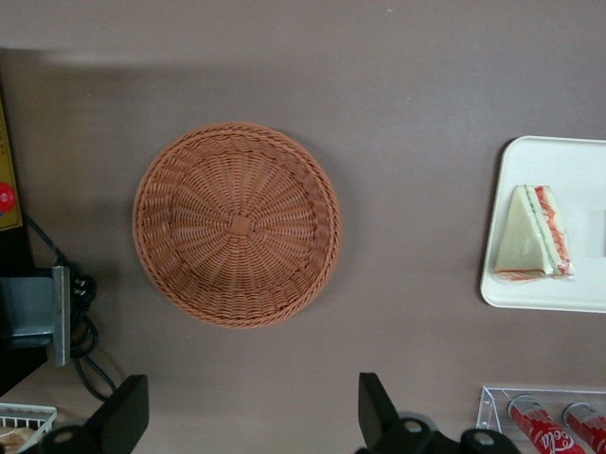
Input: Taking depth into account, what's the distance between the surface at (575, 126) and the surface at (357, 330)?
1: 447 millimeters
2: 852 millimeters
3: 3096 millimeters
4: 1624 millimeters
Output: 1
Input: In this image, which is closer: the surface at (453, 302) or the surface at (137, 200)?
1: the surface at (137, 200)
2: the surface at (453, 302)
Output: 1
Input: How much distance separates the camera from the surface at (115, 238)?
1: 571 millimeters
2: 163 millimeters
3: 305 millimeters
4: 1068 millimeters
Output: 1
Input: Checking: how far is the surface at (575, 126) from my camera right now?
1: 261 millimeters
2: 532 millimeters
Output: 2
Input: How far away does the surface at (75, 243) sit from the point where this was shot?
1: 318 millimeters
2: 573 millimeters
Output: 2
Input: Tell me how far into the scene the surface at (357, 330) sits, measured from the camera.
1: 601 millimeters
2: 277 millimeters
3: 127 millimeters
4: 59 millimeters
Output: 1
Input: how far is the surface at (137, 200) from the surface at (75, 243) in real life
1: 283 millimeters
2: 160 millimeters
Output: 2
